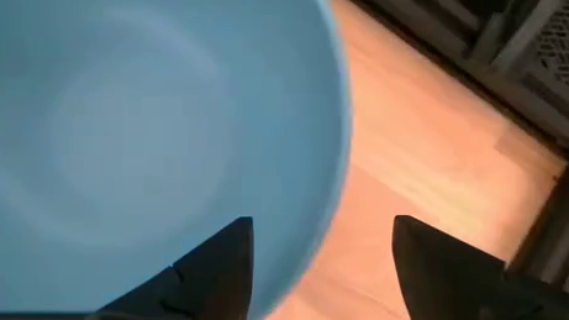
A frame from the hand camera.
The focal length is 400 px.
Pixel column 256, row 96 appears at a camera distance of 0.173 m.
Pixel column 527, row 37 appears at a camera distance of 0.187 m.
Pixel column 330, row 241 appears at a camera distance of 0.188 m.
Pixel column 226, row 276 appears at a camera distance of 0.074 m.
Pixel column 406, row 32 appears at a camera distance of 0.196 m.
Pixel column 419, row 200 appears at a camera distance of 0.194 m.
